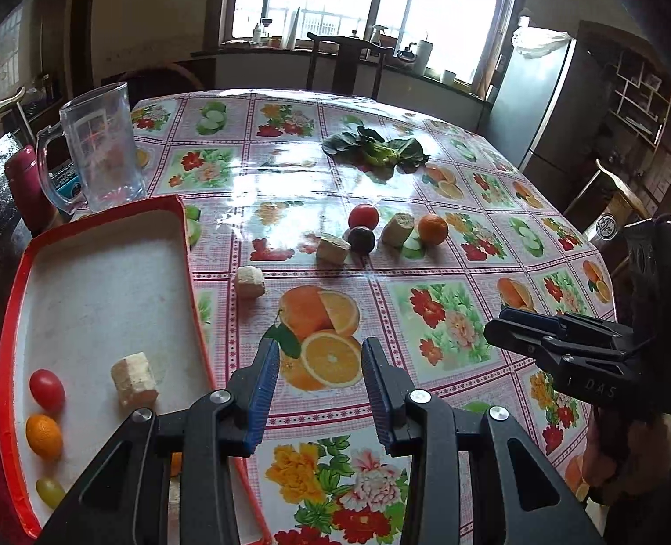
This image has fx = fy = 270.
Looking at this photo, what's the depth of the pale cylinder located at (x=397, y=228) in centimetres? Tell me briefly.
Approximately 26.2 cm.
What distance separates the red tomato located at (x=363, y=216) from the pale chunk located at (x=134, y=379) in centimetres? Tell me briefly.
Roughly 24.3 cm in a straight line.
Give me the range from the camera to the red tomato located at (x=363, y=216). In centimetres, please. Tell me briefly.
Its depth is about 26.9 cm.
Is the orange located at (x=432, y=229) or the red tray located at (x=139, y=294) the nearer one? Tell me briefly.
the red tray
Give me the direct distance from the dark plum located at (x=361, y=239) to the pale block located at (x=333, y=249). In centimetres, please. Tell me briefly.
Around 3.5 cm.
